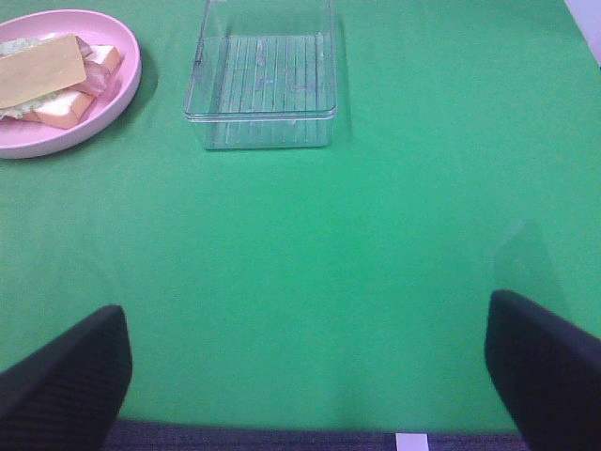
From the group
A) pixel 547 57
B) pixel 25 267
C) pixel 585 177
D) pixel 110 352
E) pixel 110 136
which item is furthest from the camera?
pixel 547 57

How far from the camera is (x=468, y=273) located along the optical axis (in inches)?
14.08

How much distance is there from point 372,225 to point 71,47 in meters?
0.352

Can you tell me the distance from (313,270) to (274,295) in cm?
3.6

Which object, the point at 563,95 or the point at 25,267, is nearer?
the point at 25,267

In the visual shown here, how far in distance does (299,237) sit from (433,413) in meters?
0.159

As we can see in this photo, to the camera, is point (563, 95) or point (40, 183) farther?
point (563, 95)

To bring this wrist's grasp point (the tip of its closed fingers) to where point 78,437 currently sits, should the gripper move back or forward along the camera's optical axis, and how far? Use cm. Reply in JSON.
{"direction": "back", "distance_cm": 2.6}

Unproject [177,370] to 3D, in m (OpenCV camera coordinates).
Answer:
(-0.085, 0.112, 0.326)

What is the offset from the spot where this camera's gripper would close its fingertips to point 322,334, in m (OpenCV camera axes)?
(0.016, 0.059, 0.215)

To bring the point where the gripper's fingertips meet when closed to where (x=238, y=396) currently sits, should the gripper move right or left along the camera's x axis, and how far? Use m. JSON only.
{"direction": "left", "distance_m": 0.041}

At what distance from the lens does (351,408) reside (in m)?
0.307

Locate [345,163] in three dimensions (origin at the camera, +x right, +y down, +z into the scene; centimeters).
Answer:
(4.0, -4.1, 42.4)

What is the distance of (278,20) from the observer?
549 mm

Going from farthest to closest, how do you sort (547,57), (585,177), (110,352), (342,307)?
1. (547,57)
2. (585,177)
3. (342,307)
4. (110,352)

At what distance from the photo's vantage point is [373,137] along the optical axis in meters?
0.440

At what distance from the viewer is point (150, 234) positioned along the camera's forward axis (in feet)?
1.277

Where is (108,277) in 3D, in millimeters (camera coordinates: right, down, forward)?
(-150, 54, 368)

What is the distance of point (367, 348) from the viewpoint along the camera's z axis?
32.9 centimetres

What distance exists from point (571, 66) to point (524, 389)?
481 millimetres

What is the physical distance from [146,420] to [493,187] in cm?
32.1

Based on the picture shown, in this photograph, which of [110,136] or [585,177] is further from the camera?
[110,136]

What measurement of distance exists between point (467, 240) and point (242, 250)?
0.179 metres

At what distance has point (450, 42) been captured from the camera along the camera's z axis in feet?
1.684

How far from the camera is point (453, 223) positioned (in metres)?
0.383

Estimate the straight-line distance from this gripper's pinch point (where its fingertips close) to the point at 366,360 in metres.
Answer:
0.221

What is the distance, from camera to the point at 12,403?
7.6cm
